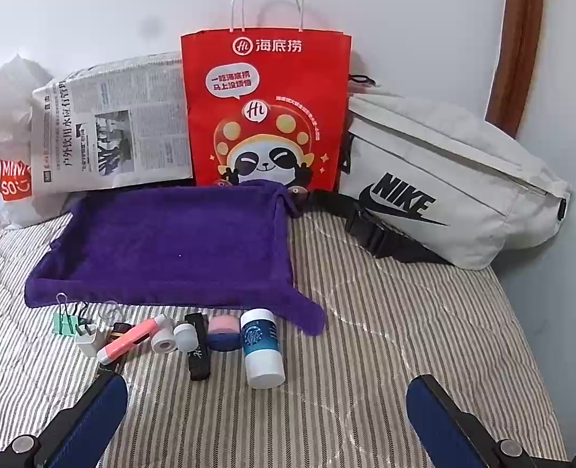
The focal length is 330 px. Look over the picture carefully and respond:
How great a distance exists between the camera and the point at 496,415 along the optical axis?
26.4 cm

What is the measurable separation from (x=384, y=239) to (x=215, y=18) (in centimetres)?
43.6

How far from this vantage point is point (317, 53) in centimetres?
39.9

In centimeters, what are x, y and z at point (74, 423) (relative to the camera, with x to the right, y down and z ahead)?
(-5.7, 4.9, 6.3)

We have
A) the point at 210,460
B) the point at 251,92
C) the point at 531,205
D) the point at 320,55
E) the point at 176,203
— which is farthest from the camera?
the point at 176,203

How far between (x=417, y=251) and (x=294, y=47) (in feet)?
1.073

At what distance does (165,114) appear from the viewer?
450 mm

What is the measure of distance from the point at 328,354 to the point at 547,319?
43.0cm

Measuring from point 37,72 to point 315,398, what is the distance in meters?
0.715

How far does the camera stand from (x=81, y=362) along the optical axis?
295 mm

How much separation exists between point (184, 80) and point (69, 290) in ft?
1.057

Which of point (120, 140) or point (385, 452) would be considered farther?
point (120, 140)

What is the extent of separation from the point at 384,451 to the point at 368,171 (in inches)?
14.58

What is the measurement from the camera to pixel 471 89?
1.734 feet

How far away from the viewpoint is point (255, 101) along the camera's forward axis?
44.3cm

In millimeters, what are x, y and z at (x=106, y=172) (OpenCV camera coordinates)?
(-287, -108, 465)

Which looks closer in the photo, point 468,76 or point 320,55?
point 320,55

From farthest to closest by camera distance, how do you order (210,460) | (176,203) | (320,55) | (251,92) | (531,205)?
(176,203), (251,92), (320,55), (531,205), (210,460)

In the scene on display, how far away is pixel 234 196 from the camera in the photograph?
19.73 inches

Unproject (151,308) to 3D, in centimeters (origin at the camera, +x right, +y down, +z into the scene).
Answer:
(-16.2, 8.6, 36.0)

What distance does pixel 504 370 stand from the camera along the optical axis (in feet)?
1.016

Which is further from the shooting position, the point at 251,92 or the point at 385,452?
the point at 251,92

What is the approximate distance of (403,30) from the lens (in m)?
0.468
